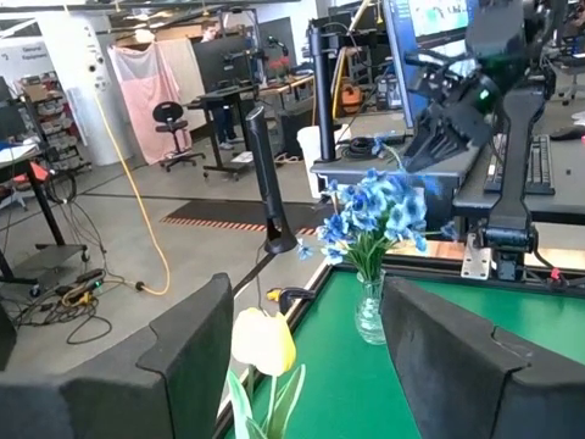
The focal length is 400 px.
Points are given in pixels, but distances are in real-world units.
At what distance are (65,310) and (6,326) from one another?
1.222ft

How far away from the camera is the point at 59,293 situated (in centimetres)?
290.6

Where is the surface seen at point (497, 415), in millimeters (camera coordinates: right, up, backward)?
(31, -29, -60)

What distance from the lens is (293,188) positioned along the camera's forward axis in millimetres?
4166

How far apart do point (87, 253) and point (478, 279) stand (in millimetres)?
3445

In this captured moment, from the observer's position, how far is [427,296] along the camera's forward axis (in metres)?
0.09

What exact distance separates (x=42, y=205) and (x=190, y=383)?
3984mm

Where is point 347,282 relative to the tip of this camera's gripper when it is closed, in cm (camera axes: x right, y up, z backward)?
(12.1, -12.4, -80.1)

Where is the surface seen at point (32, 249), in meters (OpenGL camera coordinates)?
(-2.427, -0.278, -3.532)

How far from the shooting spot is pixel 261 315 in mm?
333

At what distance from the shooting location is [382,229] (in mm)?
589

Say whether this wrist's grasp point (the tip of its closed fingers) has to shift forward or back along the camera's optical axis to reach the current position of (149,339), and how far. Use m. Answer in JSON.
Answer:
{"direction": "back", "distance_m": 0.043}

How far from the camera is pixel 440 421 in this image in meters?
0.08

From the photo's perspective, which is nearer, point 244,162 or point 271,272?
point 271,272

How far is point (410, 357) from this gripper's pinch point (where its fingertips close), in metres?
0.03

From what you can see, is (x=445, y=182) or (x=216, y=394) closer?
(x=216, y=394)

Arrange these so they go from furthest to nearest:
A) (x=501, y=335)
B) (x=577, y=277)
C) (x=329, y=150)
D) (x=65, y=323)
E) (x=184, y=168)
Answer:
(x=184, y=168)
(x=65, y=323)
(x=329, y=150)
(x=577, y=277)
(x=501, y=335)

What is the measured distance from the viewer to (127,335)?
2.32 metres

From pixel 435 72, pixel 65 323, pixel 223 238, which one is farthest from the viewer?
pixel 223 238

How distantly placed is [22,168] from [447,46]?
3129 mm

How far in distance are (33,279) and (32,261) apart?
372 millimetres

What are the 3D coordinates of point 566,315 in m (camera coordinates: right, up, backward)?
(0.481, -0.169, -0.712)

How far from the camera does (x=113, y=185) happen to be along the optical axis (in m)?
5.36

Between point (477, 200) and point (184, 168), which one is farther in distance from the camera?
point (184, 168)

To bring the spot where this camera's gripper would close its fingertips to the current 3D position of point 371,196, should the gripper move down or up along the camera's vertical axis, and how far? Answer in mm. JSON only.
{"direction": "up", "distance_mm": 53}

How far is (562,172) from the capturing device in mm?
1110

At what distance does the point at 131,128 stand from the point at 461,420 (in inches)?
255.01
